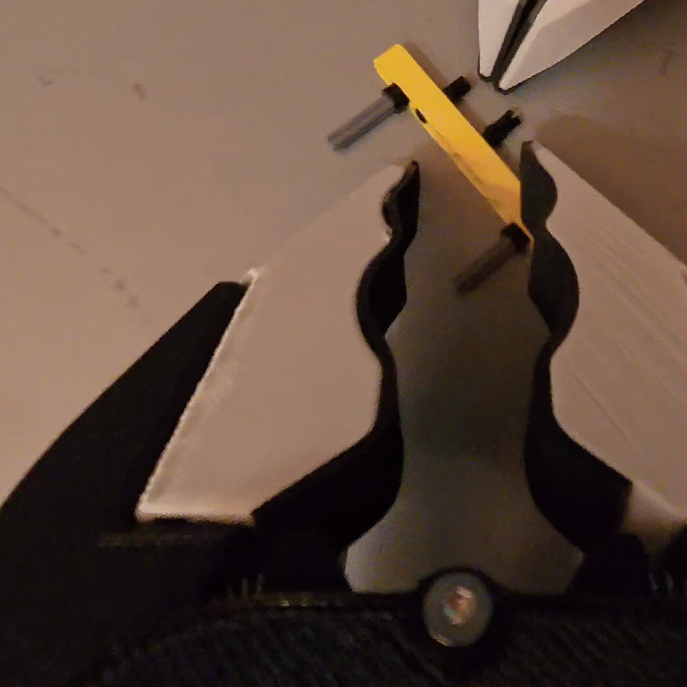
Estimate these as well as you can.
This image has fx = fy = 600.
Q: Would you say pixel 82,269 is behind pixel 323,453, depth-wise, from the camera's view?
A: Yes.
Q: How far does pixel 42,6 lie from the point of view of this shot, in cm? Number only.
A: 16.3
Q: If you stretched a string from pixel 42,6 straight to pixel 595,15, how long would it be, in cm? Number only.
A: 14.2
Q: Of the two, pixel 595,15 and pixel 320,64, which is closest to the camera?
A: pixel 595,15
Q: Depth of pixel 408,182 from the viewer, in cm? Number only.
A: 11.9
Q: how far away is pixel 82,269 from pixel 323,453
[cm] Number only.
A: 10.7
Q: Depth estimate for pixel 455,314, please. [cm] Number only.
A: 15.1
